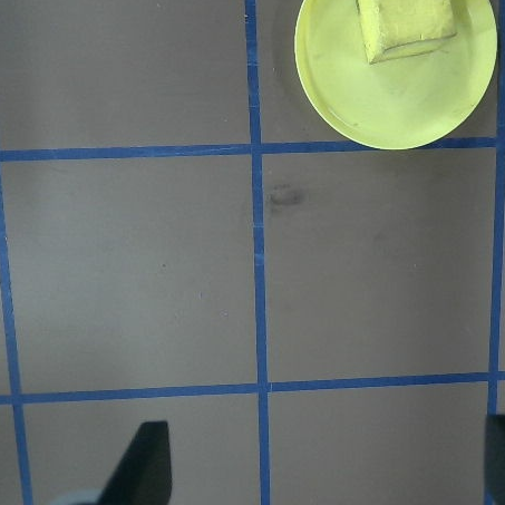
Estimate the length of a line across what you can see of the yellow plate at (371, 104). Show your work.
Real size ≈ 18.3 cm
Edge pixels: (295, 59), (494, 59)
Apparent size = 494 - 295 = 199 px
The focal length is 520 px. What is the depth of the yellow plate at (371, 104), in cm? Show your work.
Distance = focal length * real size / apparent size = 520 * 18.3 / 199 = 47.8 cm
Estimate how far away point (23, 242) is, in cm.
49.3
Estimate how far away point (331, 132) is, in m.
0.494
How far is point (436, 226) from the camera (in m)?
0.512
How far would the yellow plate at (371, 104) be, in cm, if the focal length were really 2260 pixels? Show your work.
Distance = focal length * real size / apparent size = 2260 * 18.3 / 199 = 207.8 cm
